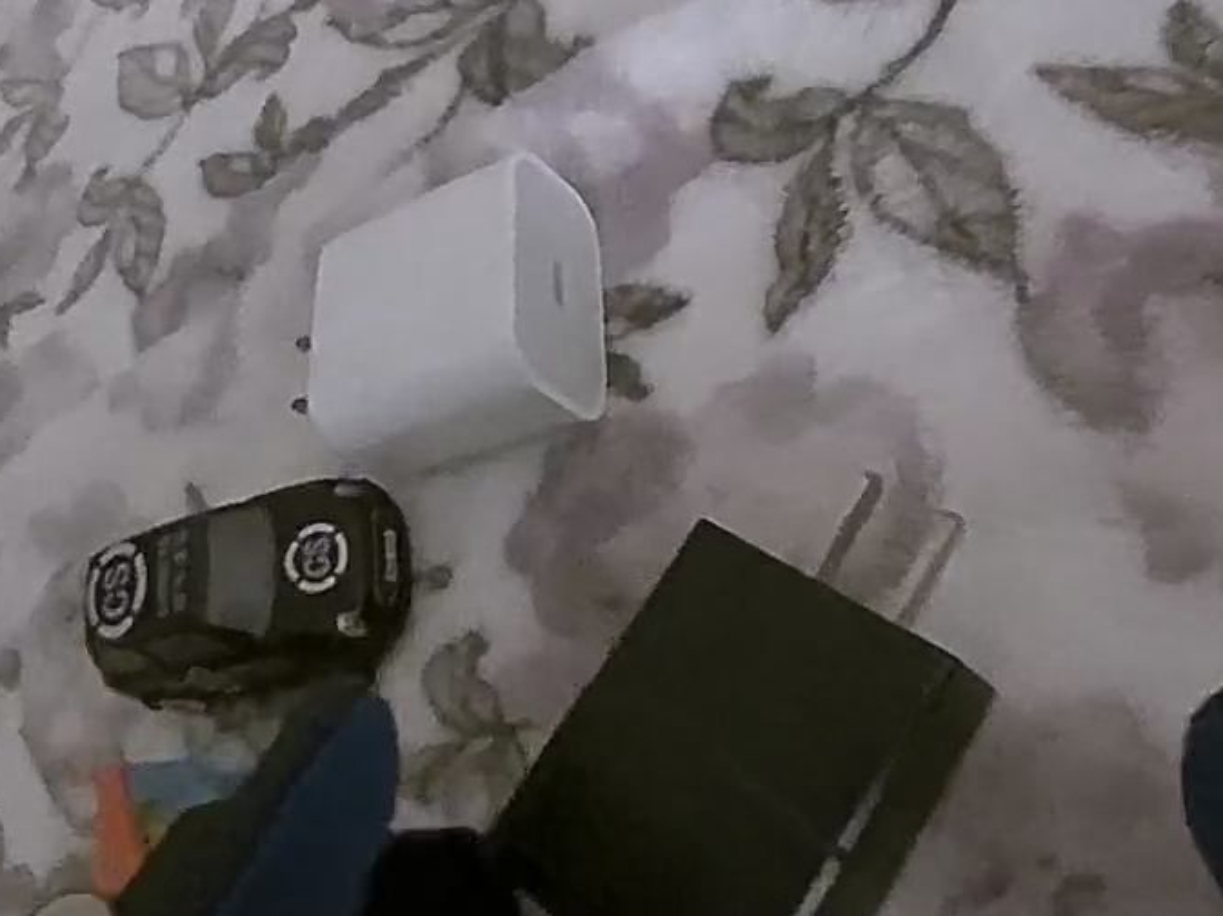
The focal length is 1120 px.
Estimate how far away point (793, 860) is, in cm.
11.2
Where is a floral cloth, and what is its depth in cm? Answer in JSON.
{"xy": [1138, 4], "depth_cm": 16.2}
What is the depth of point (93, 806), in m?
0.191
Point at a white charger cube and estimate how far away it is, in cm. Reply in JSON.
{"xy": [462, 333], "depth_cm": 16.0}
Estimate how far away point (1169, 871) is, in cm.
11.9
